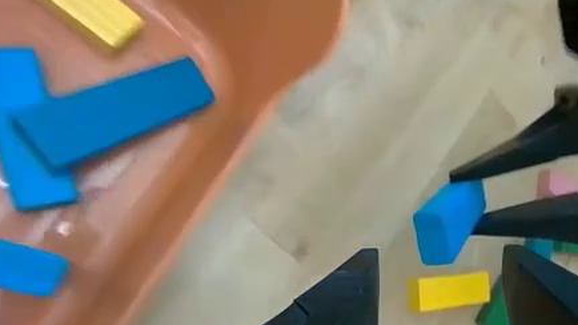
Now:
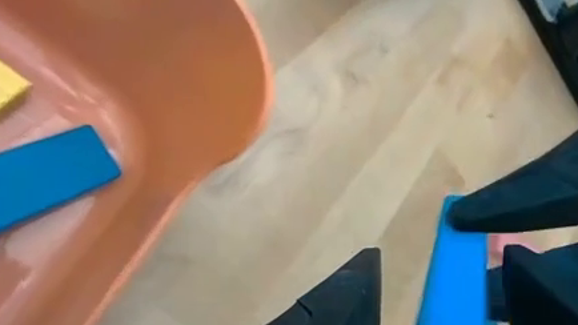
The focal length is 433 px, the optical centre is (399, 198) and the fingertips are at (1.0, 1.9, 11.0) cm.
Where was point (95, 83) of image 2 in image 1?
[192, 21]
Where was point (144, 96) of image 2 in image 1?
[232, 29]
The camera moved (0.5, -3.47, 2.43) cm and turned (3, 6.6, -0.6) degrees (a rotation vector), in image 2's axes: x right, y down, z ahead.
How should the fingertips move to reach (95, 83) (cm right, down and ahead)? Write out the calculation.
Match in image 1: (192, 21)
Lens distortion: small
Corrected for the turn = (192, 21) rotated by (-3, -6.6, 0.6) degrees = (134, 34)
Shift in y = 34 - 83 = -49 px
Pixels from centre = 34 - 198 = -164 px
Depth = (focal length × move down - pixels from centre × move ahead) / shift = (433 × (-3.47) - (-164) × 2.43) / (-49) = (-1502.51 - (-398.52)) / (-49) = -1103.99 / (-49) = 22.5 cm
Right of the camera ≈ -16.1 cm
Down from the camera ≈ -6.0 cm
From the fingertips = (right, down, depth) - fingertips = (-16.1, -6.0, 22.5) - (1.0, 1.9, 11.0) = (-17.1, -7.9, 11.5) cm
Is that point where the fingertips would close? no
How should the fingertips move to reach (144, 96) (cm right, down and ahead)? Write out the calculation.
Match in image 1: (232, 29)
Lens distortion: small
Corrected for the turn = (232, 29) rotated by (-3, -6.6, 0.6) degrees = (178, 44)
Shift in y = 44 - 96 = -52 px
Pixels from centre = 44 - 198 = -154 px
Depth = (focal length × move down - pixels from centre × move ahead) / shift = (433 × (-3.47) - (-154) × 2.43) / (-52) = (-1502.51 - (-374.22)) / (-52) = -1128.29 / (-52) = 21.7 cm
Right of the camera = (x - centre x) × depth / focal length = (144 - 399) × 21.7 / 433 = -12.8 cm
Down from the camera = (y - centre y) × depth / focal length = (96 - 198) × 21.7 / 433 = -5.1 cm
From the fingertips = (right, down, depth) - fingertips = (-12.8, -5.1, 21.7) - (1.0, 1.9, 11.0) = (-13.8, -7.0, 10.7) cm
Is that point where the fingertips would close? no
